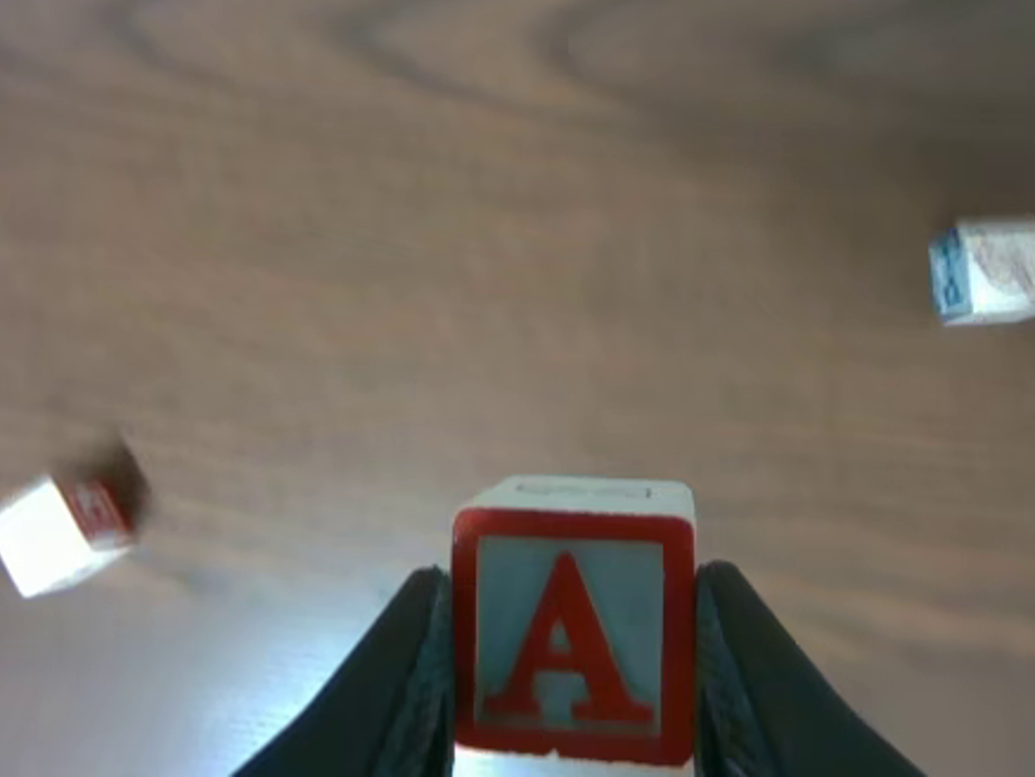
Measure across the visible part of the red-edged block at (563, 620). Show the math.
True size: about 2.6 cm
Endpoints: (455, 620), (692, 620)
Size in pixels = 692 - 455 = 237 px
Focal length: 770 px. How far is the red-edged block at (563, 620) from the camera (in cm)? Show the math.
Distance from the camera = focal length * true size / size in pixels = 770 * 2.6 / 237 = 8.4 cm
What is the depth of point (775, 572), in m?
0.30
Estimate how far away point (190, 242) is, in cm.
32.8
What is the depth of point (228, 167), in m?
0.33
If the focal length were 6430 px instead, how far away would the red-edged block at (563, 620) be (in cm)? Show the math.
Distance from the camera = focal length * true size / size in pixels = 6430 * 2.6 / 237 = 70.5 cm
